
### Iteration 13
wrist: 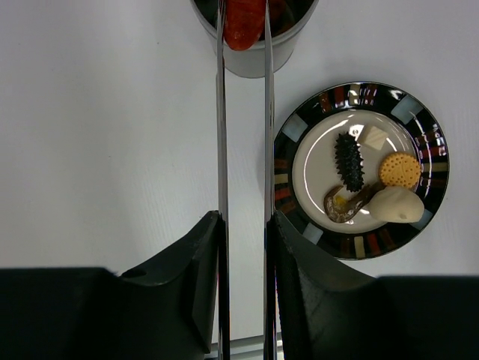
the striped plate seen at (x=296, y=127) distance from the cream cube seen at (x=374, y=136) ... 10 centimetres

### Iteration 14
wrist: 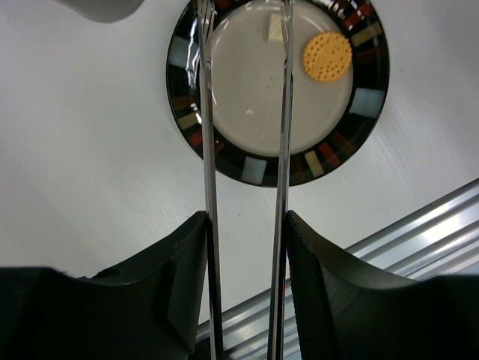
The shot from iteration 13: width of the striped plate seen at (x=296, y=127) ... 21 centimetres
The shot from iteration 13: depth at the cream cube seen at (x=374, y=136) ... 36 centimetres
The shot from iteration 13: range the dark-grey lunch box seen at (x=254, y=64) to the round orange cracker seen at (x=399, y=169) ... 22 centimetres
